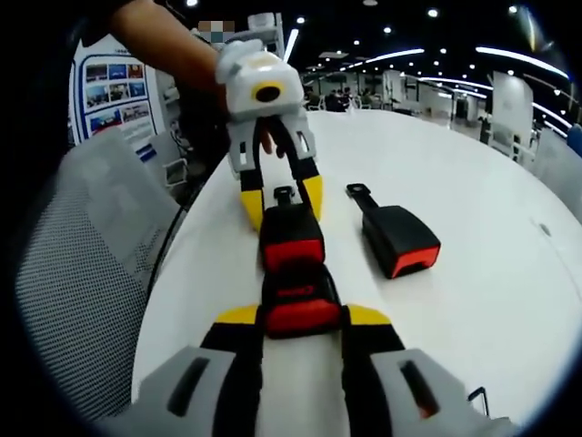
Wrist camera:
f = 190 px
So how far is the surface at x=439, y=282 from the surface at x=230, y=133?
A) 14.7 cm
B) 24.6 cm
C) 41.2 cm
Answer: B
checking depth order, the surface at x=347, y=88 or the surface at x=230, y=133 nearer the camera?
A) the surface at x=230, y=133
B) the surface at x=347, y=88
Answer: A
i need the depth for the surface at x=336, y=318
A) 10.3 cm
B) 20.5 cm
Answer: A
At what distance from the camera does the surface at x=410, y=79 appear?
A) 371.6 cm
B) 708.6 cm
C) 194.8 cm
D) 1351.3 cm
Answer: A
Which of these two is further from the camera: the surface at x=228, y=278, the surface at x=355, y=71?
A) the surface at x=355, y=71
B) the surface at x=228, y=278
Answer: A
